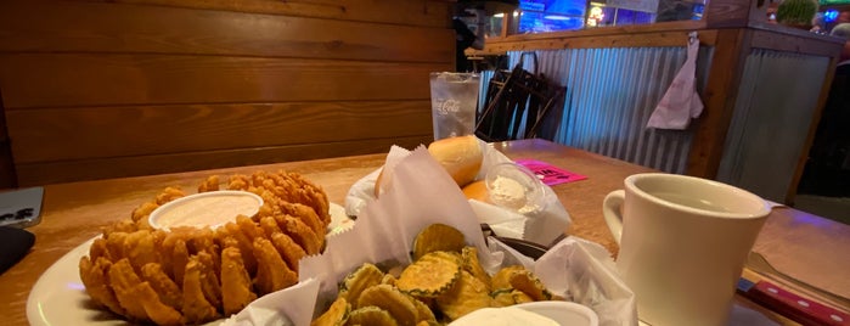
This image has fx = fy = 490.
What is the longest dimension of the white cloth on wall at (680, 95), in m? Leave out the unit.

0.360

Is the soda glass at (454, 104)'s width under 0.06 m?

no

